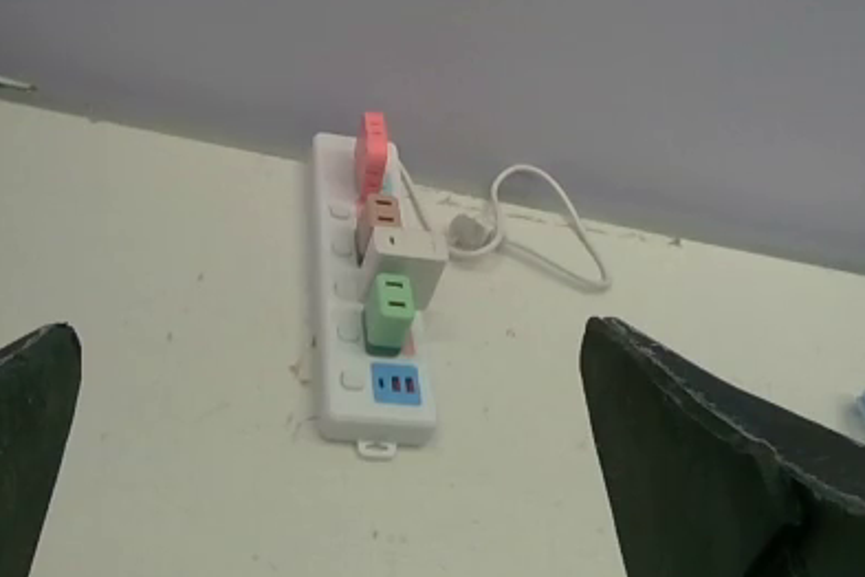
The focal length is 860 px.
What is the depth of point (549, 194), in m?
0.849
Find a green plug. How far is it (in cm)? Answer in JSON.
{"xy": [386, 302], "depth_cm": 59.3}
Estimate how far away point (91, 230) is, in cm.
67.1
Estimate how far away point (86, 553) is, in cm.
48.8
